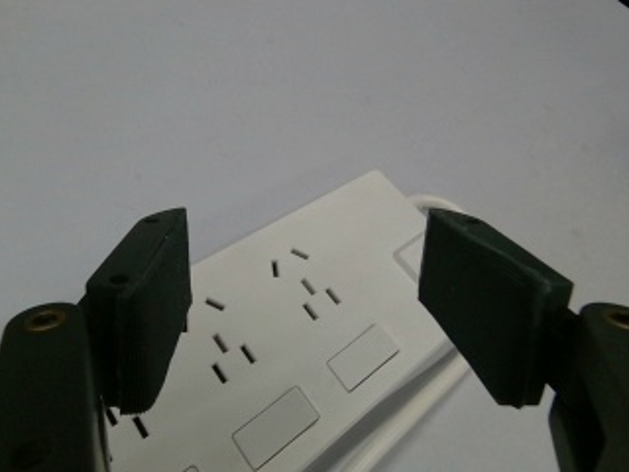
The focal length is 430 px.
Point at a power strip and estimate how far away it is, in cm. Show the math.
Position in the image: (313, 333)
Edges: (203, 262), (343, 434)
Apparent size = √((343 - 203)² + (434 - 262)²) = 222 px
True size ≈ 8.5 cm
Depth = focal length · true size / apparent size = 430 · 8.5 / 222 = 16.5 cm
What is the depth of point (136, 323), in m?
0.07
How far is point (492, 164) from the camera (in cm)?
27.6
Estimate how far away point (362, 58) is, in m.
0.31
